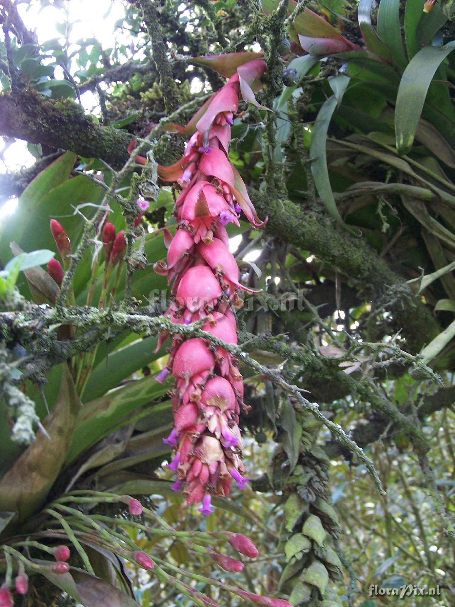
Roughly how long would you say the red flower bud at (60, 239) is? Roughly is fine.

Around 36 millimetres long.

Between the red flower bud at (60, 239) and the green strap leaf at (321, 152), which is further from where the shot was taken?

That's the green strap leaf.

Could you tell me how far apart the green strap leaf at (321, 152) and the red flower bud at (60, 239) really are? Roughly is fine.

Roughly 303 millimetres.

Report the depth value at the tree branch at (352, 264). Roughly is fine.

It's 700 millimetres away.

